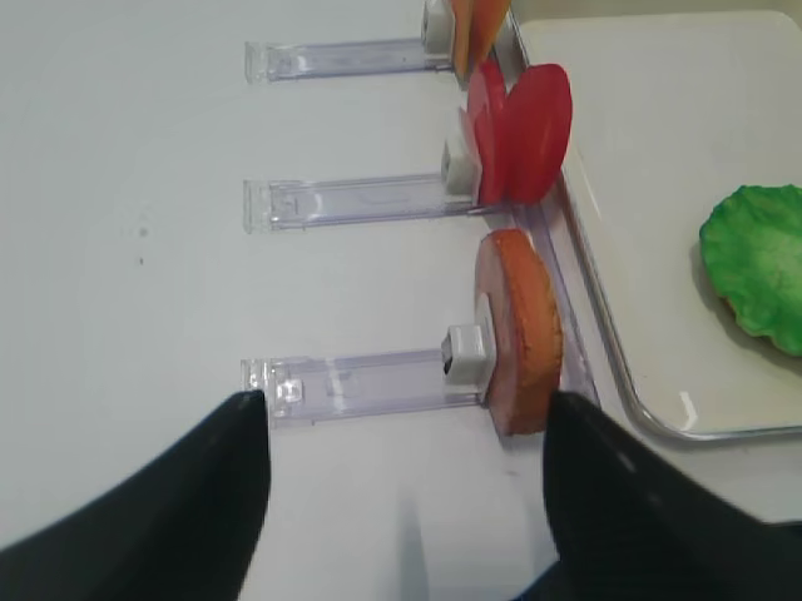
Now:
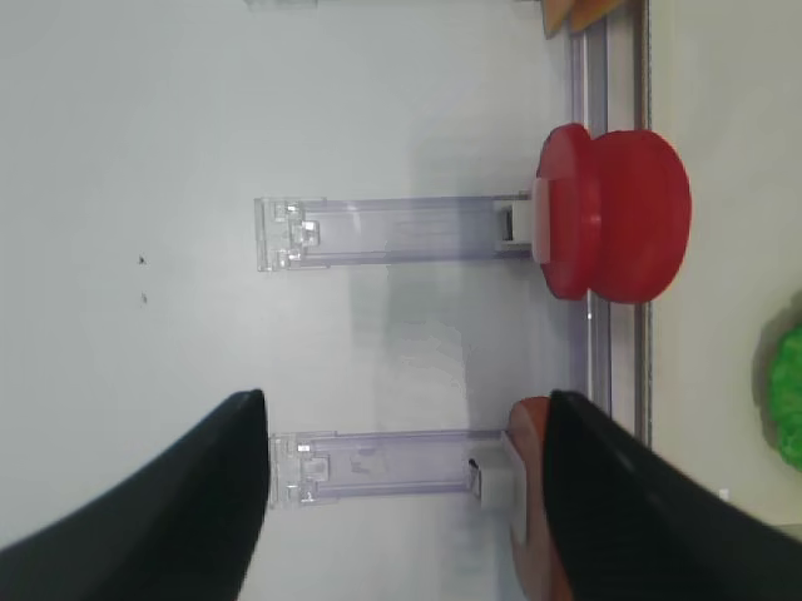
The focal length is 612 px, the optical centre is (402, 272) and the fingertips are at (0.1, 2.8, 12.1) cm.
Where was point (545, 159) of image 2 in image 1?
[470, 99]
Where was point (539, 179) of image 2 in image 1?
[466, 111]
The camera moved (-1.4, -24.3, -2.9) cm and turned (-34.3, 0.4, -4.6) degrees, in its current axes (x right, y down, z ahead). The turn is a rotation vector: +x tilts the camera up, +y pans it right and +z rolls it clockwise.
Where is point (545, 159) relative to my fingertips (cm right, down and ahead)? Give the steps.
Same point in image 1: (470, 99)
Lens distortion: small
Corrected for the turn = (470, 99) rotated by (34.3, -0.4, 4.6) degrees = (538, -447)
Shift in y = -447 - 159 = -606 px
Pixels from centre = -447 - 272 = -719 px
Depth = (focal length * move down - pixels from centre * move ahead) / shift = (612 * (-24.3) - (-719) * (-2.9)) / (-606) = (-14871.6 - 2085.1) / (-606) = -16956.7 / (-606) = 28.0 cm
Right of the camera = (x - centre x) * depth / focal length = (545 - 402) * 28.0 / 612 = 6.5 cm
Down from the camera = (y - centre y) * depth / focal length = (159 - 272) * 28.0 / 612 = -5.2 cm
From the fingertips = (right, down, depth) - fingertips = (6.5, -5.2, 28.0) - (0.1, 2.8, 12.1) = (6.4, -8.0, 15.9) cm
Would closing now pinch that exact spot? no
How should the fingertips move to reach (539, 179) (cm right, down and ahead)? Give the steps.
Same point in image 1: (466, 111)
Lens distortion: small
Corrected for the turn = (466, 111) rotated by (34.3, -0.4, 4.6) degrees = (529, -422)
Shift in y = -422 - 179 = -601 px
Pixels from centre = -422 - 272 = -694 px
Depth = (focal length * move down - pixels from centre * move ahead) / shift = (612 * (-24.3) - (-694) * (-2.9)) / (-601) = (-14871.6 - 2012.6) / (-601) = -16884.2 / (-601) = 28.1 cm
Right of the camera = (x - centre x) * depth / focal length = (539 - 402) * 28.1 / 612 = 6.3 cm
Down from the camera = (y - centre y) * depth / focal length = (179 - 272) * 28.1 / 612 = -4.3 cm
From the fingertips = (right, down, depth) - fingertips = (6.3, -4.3, 28.1) - (0.1, 2.8, 12.1) = (6.2, -7.1, 16.0) cm
Would closing now pinch that exact spot? no
